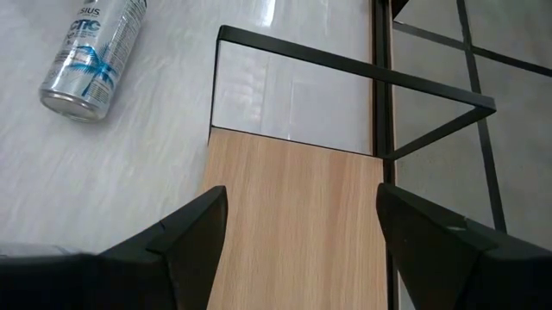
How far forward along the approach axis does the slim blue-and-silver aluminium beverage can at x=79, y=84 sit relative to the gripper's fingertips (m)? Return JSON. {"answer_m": 0.172}
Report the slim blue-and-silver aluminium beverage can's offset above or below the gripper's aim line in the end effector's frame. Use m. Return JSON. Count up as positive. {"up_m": 0.026}
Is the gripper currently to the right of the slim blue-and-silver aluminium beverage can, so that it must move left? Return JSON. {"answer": true}
